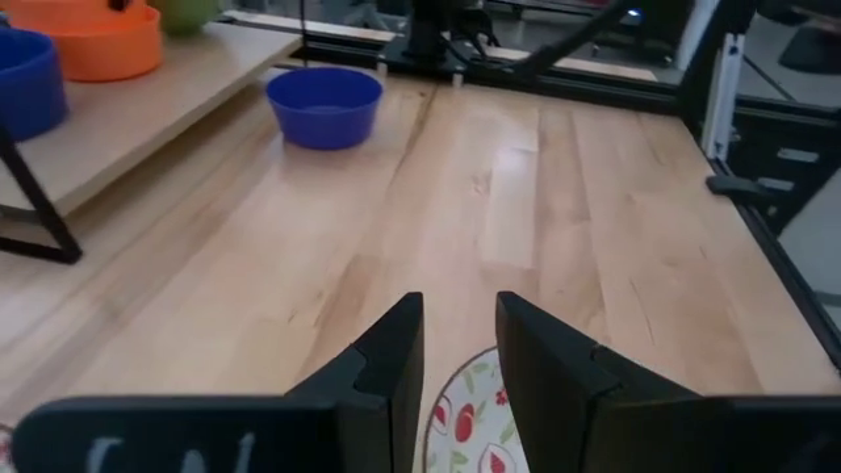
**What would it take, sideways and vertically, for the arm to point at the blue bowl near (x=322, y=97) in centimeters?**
12.9 to the left, 4.4 up

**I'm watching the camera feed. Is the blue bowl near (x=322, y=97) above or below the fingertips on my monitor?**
above

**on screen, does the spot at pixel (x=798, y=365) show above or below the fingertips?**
below

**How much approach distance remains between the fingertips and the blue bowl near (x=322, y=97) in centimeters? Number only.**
42.2

